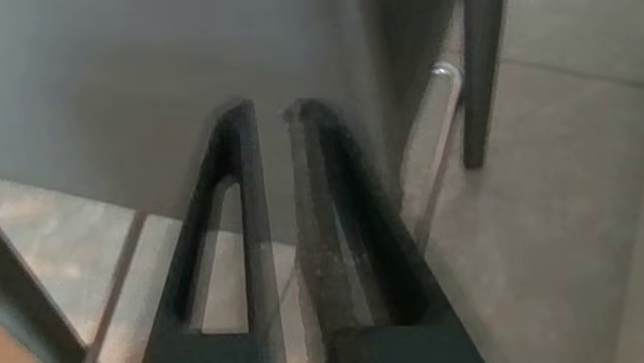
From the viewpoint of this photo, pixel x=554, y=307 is 0.829 m away.
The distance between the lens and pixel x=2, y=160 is 0.326 m.
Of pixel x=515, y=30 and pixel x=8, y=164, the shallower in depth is pixel x=8, y=164.
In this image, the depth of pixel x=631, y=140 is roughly 0.933 m.
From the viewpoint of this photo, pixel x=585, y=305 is 0.825 m away.
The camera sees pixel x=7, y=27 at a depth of 0.229 m.
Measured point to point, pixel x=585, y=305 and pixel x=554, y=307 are 0.033 m apart.
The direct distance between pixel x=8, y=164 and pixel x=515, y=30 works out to 0.877 m.
